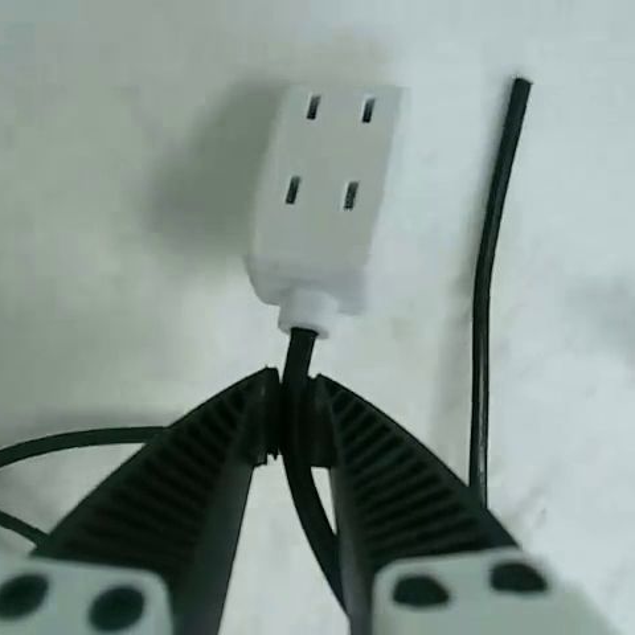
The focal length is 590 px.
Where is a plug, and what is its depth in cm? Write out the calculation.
Position in the image: (324, 172)
Edge pixels: (297, 325), (339, 88)
Apparent span = sqrt((339 - 297)^2 + (325 - 88)^2) = 241 px
True span ≈ 5.4 cm
Depth = focal length * true span / apparent span = 590 * 5.4 / 241 = 13.2 cm
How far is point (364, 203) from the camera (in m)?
0.126
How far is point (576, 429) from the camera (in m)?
0.171
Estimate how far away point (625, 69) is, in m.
0.157
